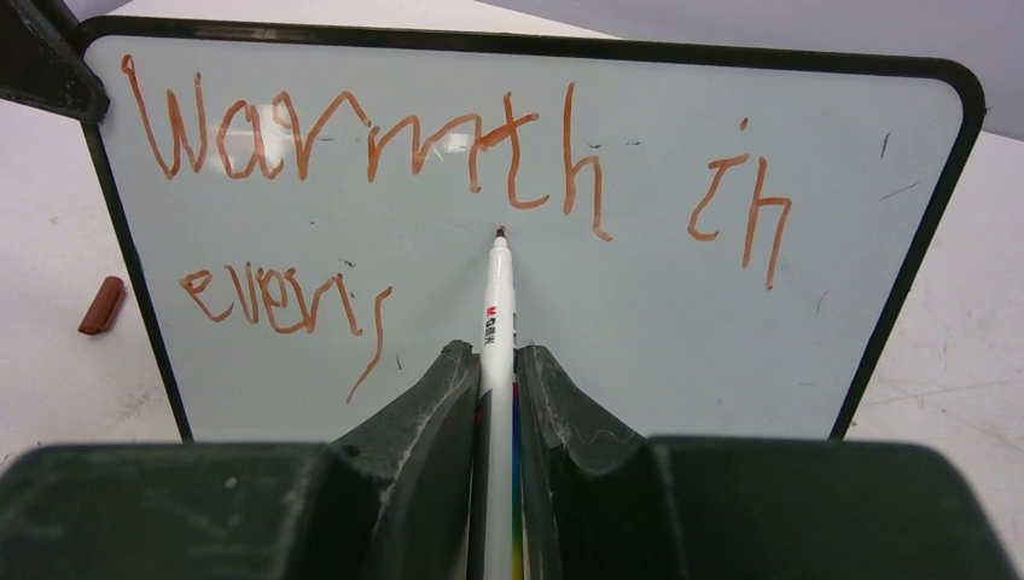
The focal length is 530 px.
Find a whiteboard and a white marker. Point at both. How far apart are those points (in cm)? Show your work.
Whiteboard: at (713, 280), depth ≈ 18.7 cm
White marker: at (495, 549), depth ≈ 9.3 cm
Offset across the image ≈ 9.0 cm
Depth offset = 18.7 - 9.3 = 9.4 cm
Total distance = sqrt(offset across the image^2 + depth offset^2) = sqrt(9.0^2 + 9.4^2) = 13.0 cm
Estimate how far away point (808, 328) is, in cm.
19.3
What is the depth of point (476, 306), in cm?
20.2
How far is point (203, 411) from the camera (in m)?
0.240
